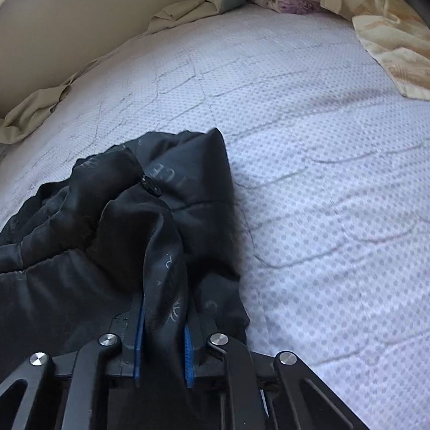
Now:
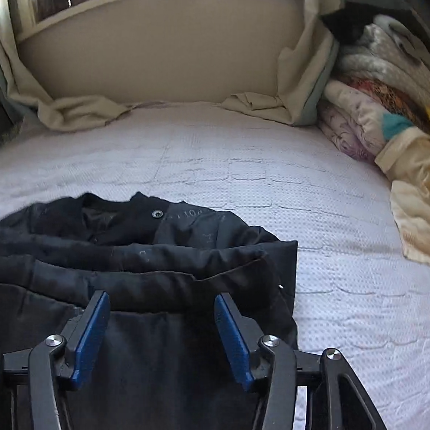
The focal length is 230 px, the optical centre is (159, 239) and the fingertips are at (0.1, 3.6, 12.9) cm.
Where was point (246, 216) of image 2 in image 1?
[180, 124]
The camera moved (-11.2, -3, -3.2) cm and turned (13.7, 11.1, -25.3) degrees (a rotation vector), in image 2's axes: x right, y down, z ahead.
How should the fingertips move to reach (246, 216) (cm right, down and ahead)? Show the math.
Same point in image 1: (180, 124)
Lens distortion: large, but it mostly cancels out here
With the camera's turn undone = (180, 124) rotated by (-13.7, -11.1, 25.3) degrees = (168, 195)
Parallax in x = 168 − 246 = -78 px
Pixels from centre = 168 − 159 = 9 px
Depth = (focal length × move right − pixels from centre × move ahead) ÷ parallax = (230 × (-11.2) − 9 × (-3.2)) ÷ (-78) = (-2576 − (-28.8)) ÷ (-78) = -2547.2 ÷ (-78) = 32.7 cm
Right of the camera ≈ 13.2 cm
Down from the camera ≈ -3.6 cm
Offset = (right, down, depth) − fingertips = (13.2, -3.6, 32.7) − (0.1, 3.6, 12.9) = (13.1, -7.2, 19.8) cm
Between the fingers? no
